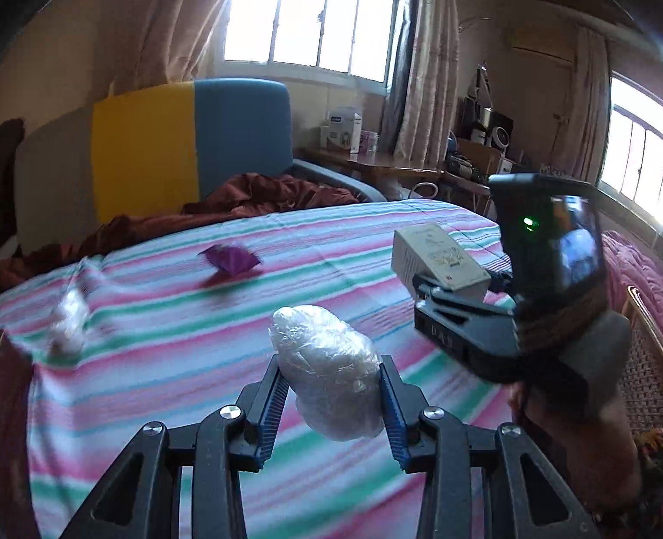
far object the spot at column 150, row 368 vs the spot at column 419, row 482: The spot at column 150, row 368.
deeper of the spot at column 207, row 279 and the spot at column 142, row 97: The spot at column 142, row 97.
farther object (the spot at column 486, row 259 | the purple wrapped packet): The spot at column 486, row 259.
